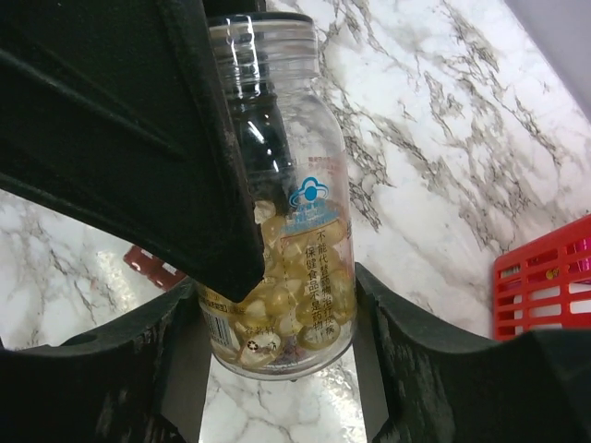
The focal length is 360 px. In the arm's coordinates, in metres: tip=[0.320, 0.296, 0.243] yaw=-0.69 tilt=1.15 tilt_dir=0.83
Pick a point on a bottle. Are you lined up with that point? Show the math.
Bottle: at (309, 148)
Where the gripper would land if it went straight down: (283, 271)
Error right in the picture ≈ 0.003 m
Error up in the picture ≈ 0.026 m
Picture right, in the arm's axes = (cos(yaw), sin(yaw)) = (cos(-0.69), sin(-0.69)) = (0.771, -0.637)
Picture up, in the arm's axes = (-sin(yaw), cos(yaw)) = (0.637, 0.771)
Move = error right × picture right + error up × picture up = 0.003 × (0.771, -0.637) + 0.026 × (0.637, 0.771) = (0.019, 0.018) m
New position = tip + move = (0.320, 0.296) + (0.019, 0.018) = (0.339, 0.314) m
Length of the move = √(0.019² + 0.018²) = 0.026 m
Lined up (within 0.02 m)? 0.026 ≥ 0.02, so no
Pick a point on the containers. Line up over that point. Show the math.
Containers: at (150, 266)
Where the gripper would land if it went straight down: (283, 271)
Error right in the picture ≈ -0.109 m
Error up in the picture ≈ 0.035 m
Picture right, in the arm's axes = (cos(yaw), sin(yaw)) = (cos(-0.69), sin(-0.69)) = (0.771, -0.637)
Picture up, in the arm's axes = (-sin(yaw), cos(yaw)) = (0.637, 0.771)
Move = error right × picture right + error up × picture up = -0.109 × (0.771, -0.637) + 0.035 × (0.637, 0.771) = (-0.062, 0.096) m
New position = tip + move = (0.320, 0.296) + (-0.062, 0.096) = (0.258, 0.392) m
Length of the move = √((-0.062)² + 0.096²) = 0.114 m
Lined up before moving (within 0.02 m)? 0.114 ≥ 0.02, so no
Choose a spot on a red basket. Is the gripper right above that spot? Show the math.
Red basket: at (545, 286)
Where the gripper would land if it went straight down: (283, 271)
Error right in the picture ≈ 0.230 m
Error up in the picture ≈ 0.007 m, after correcting for the viewing angle (in raw pixels, the point is below the landing spot)
Picture right, in the arm's axes = (cos(yaw), sin(yaw)) = (cos(-0.69), sin(-0.69)) = (0.771, -0.637)
Picture up, in the arm's axes = (-sin(yaw), cos(yaw)) = (0.637, 0.771)
Move = error right × picture right + error up × picture up = 0.230 × (0.771, -0.637) + 0.007 × (0.637, 0.771) = (0.182, -0.141) m
New position = tip + move = (0.320, 0.296) + (0.182, -0.141) = (0.502, 0.155) m
Length of the move = √(0.182² + (-0.141)²) = 0.230 m
Lined up (within 0.02 m)? 0.230 ≥ 0.02, so no
